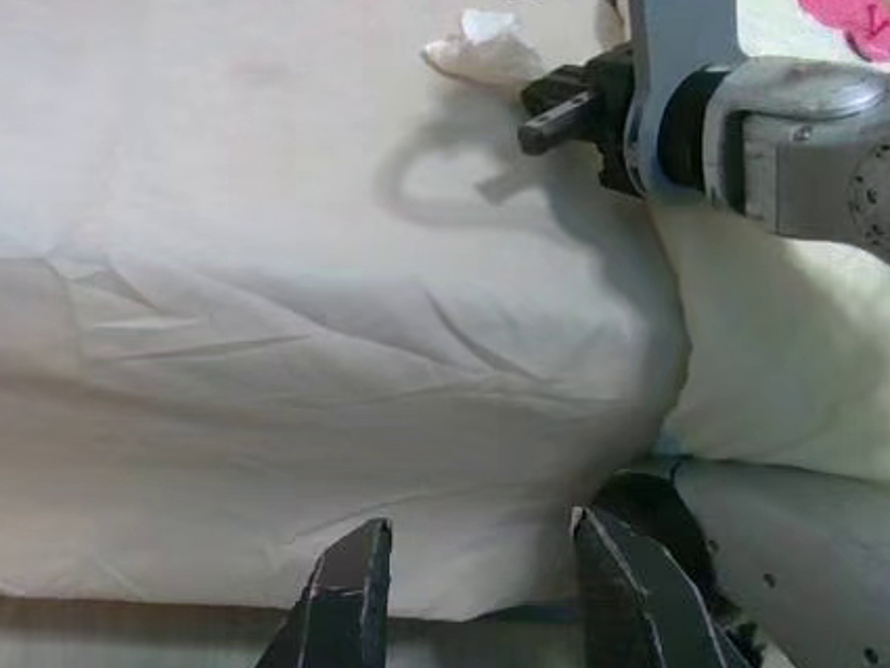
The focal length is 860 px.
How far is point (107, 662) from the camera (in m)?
0.59
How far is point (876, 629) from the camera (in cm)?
31.0
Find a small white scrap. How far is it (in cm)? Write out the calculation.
Position in the image: (484, 53)
Opposite edges: (436, 41), (537, 54)
Size in the image = √((537 - 436)² + (54 - 41)²) = 102 px
Actual size ≈ 4.8 cm
Depth = focal length × actual size / size in the image = 860 × 4.8 / 102 = 40.5 cm
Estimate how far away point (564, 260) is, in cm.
35.4
